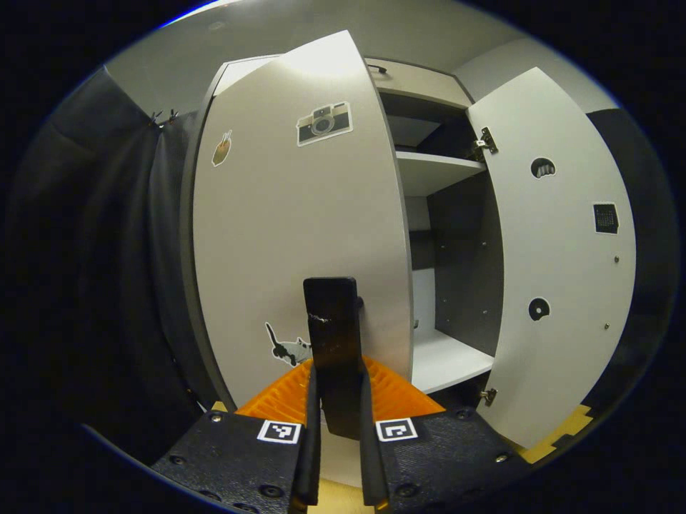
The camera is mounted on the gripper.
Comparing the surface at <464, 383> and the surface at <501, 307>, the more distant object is the surface at <464, 383>.
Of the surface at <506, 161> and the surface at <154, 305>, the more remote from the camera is the surface at <154, 305>.
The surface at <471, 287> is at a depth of 19cm.
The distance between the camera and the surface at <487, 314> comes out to 17cm.
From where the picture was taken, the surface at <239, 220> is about 14cm away.
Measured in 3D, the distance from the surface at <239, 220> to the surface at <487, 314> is 22cm.
